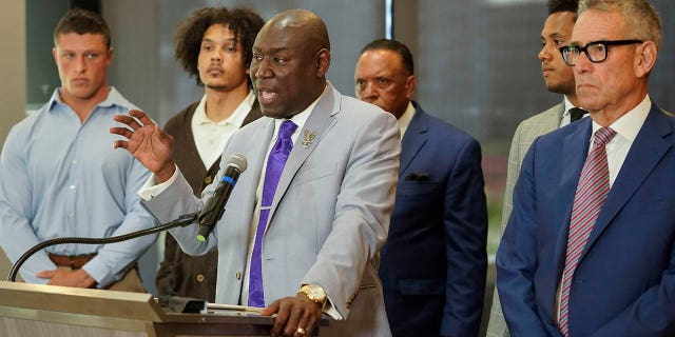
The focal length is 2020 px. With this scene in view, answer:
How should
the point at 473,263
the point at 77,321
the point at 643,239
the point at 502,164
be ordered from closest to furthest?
1. the point at 77,321
2. the point at 643,239
3. the point at 473,263
4. the point at 502,164

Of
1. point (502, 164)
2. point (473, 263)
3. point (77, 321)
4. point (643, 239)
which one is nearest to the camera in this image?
point (77, 321)

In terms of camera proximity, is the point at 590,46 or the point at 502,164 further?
the point at 502,164

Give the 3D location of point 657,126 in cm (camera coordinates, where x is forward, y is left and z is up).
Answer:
(604, -96, 12)

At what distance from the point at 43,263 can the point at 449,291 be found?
191cm

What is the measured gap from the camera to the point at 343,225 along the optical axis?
568 centimetres

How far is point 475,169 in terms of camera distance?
878 cm

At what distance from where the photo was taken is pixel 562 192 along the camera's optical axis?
6.13 metres

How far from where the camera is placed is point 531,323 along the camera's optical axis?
6018mm

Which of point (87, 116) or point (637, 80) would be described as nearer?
point (637, 80)

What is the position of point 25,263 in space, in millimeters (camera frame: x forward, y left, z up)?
(9152, 1412, -433)

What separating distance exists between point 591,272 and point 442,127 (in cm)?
316

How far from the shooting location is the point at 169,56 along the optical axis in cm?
1334

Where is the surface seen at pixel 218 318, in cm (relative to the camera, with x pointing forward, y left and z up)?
(470, 28, -35)

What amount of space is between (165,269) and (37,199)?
723 millimetres

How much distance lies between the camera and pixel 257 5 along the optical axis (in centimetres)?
1274

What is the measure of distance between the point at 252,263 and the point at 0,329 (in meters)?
1.14

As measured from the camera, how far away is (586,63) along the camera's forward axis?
6.10 metres

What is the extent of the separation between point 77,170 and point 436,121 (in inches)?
67.2

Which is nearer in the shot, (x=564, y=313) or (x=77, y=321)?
(x=77, y=321)

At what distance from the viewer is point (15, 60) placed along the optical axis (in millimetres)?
11162

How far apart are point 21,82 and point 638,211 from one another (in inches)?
236

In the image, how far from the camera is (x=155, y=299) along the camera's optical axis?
475 cm
